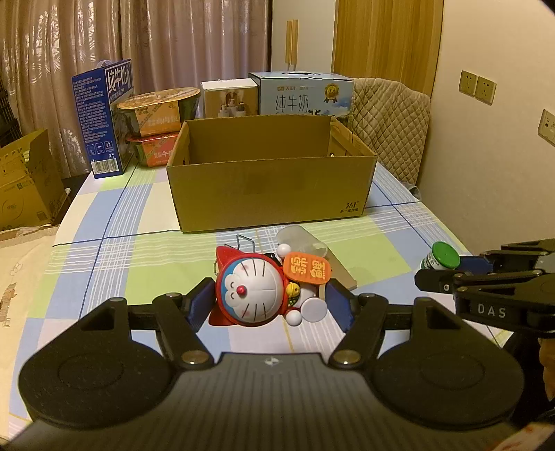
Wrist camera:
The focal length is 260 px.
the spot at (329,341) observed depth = 11.1 in
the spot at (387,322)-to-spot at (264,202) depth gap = 12.8 in
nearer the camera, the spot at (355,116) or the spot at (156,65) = The spot at (355,116)
